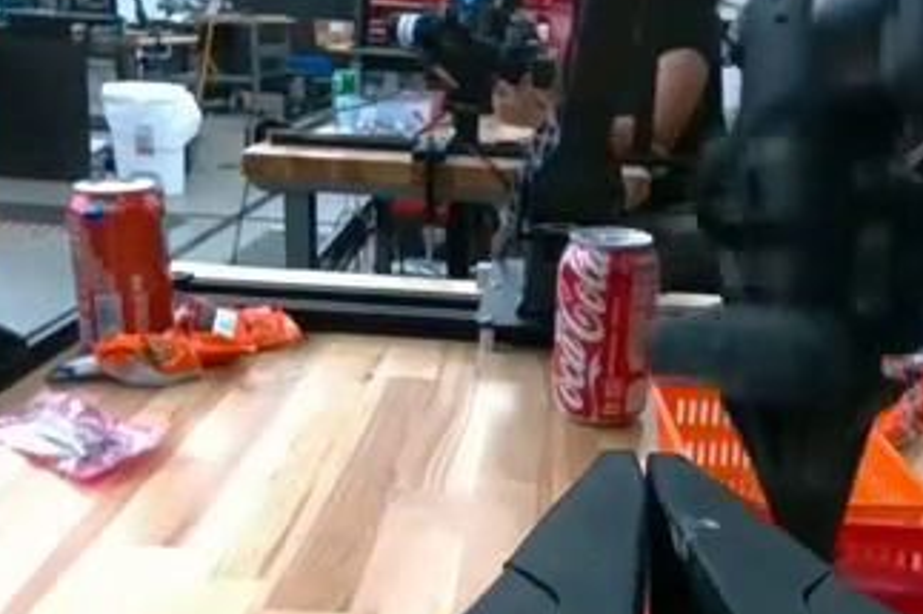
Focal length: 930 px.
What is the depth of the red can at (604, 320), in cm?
60.9
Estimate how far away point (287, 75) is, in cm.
550.5
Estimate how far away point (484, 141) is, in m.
1.884
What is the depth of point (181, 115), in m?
5.224
